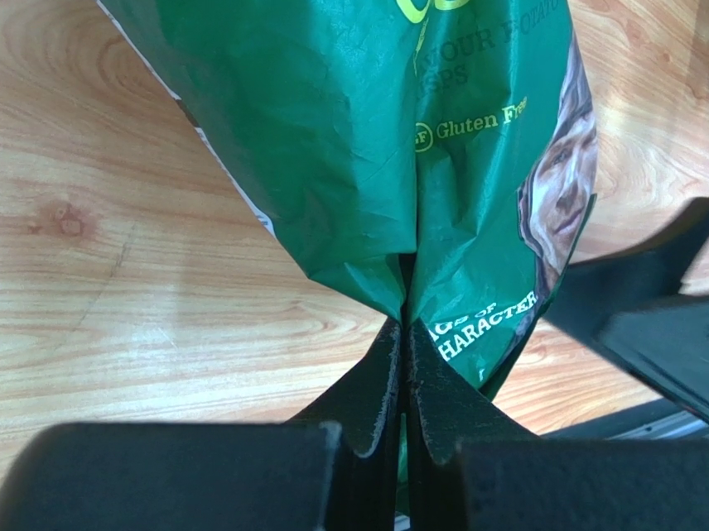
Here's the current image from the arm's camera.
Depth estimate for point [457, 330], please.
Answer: 5.5 inches.
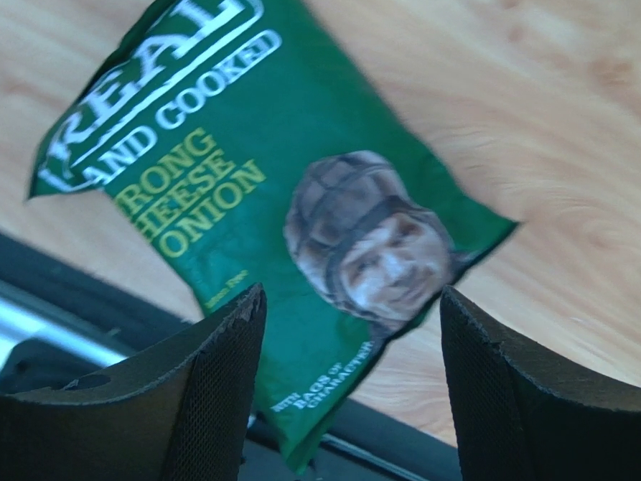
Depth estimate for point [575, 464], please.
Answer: 2.2 inches.
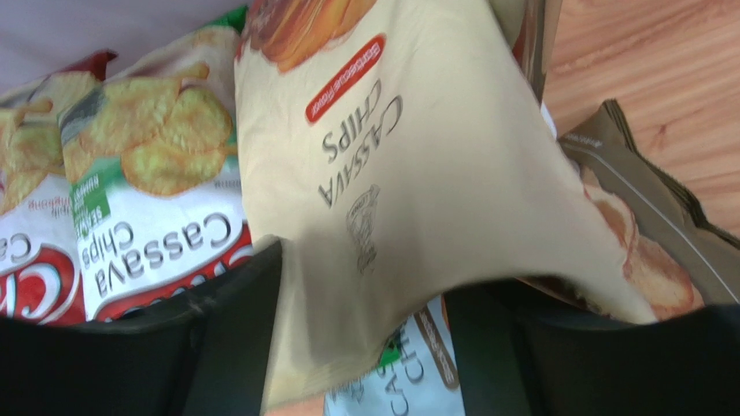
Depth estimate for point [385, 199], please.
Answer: 5.0 inches.
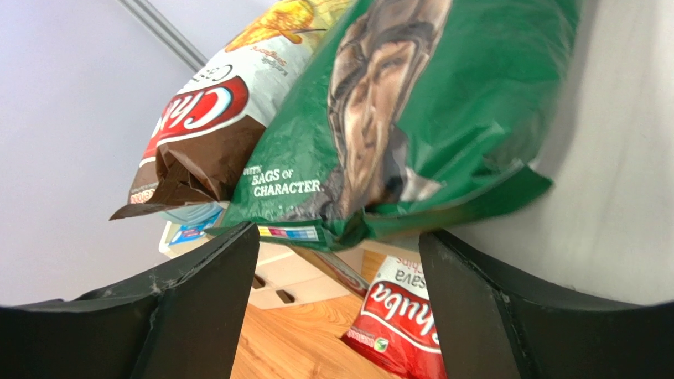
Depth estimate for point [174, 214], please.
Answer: 19.2 inches.
